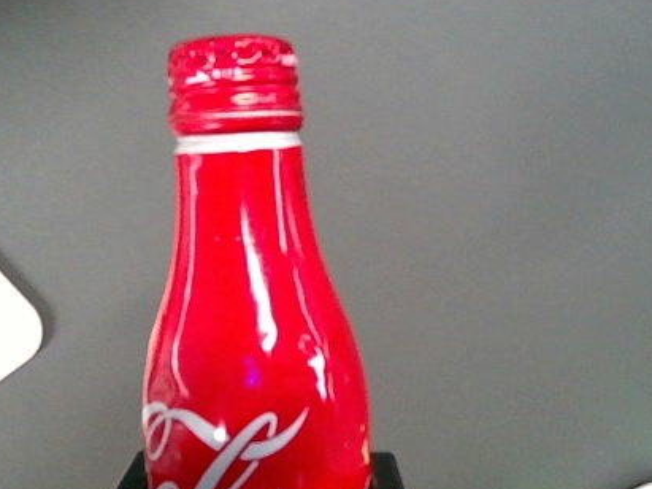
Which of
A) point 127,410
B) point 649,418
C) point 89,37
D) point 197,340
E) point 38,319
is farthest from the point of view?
point 649,418

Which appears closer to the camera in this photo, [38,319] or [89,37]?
[89,37]

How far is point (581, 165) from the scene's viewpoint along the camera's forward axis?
578 mm

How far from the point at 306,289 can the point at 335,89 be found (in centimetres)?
41.5

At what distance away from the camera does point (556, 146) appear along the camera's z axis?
56.9 centimetres

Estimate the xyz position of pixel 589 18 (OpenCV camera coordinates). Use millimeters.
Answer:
(228, -196, 549)

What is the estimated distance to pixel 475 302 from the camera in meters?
0.588

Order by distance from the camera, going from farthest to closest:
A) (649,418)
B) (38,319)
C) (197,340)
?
(649,418) > (38,319) > (197,340)

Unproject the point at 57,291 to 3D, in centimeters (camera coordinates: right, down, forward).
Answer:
(-22.9, 4.0, 50.8)

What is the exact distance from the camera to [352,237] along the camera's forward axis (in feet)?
1.802

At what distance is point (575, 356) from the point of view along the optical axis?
0.623 meters

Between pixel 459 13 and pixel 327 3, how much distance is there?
0.370 feet

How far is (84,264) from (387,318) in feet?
0.901

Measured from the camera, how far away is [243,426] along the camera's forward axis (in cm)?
11.9

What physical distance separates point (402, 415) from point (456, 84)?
313 mm

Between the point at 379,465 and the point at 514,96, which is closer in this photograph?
the point at 379,465

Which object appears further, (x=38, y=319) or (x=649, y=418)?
(x=649, y=418)

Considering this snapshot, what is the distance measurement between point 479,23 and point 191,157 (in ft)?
1.532

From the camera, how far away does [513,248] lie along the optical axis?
58.3cm

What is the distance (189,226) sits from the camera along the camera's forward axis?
12.6 centimetres

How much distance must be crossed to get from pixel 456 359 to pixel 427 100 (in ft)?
0.808

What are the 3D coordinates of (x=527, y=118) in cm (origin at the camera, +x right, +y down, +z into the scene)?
(17.9, -11.2, 55.8)

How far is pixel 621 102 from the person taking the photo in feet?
1.878
